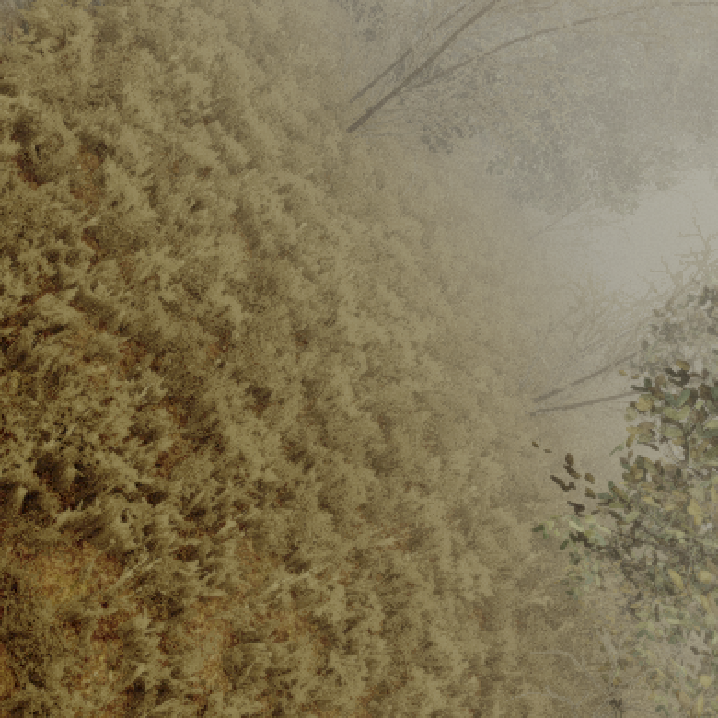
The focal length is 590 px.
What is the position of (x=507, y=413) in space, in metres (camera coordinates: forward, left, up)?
(11.66, -2.90, -1.06)

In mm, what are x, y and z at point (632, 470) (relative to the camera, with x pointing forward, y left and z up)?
(6621, -3021, -1227)

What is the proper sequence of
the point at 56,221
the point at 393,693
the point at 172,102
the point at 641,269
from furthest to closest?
the point at 641,269, the point at 172,102, the point at 393,693, the point at 56,221

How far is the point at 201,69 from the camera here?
8100 mm

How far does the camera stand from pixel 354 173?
434 inches

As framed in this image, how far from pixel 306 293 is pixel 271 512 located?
3.03m

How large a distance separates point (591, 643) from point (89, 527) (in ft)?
25.4

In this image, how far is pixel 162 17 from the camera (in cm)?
782

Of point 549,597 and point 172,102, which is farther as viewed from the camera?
point 549,597

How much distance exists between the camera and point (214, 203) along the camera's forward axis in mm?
6923

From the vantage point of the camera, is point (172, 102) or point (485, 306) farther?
point (485, 306)

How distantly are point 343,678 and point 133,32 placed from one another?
7.69 metres

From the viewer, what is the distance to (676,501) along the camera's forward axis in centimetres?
647

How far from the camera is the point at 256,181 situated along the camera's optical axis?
7938 millimetres

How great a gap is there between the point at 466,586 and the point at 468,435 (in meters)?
2.56

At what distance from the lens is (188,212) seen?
6920 mm

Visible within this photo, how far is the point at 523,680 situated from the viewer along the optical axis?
696 cm

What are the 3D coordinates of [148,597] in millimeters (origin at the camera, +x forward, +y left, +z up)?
(4265, 1537, -1730)

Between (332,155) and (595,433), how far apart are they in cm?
1149

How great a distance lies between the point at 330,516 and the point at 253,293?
254 centimetres

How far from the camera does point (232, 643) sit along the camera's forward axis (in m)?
4.73

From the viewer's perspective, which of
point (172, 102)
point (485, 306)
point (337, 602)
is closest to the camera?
point (337, 602)

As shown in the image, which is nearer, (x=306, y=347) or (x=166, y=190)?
(x=166, y=190)
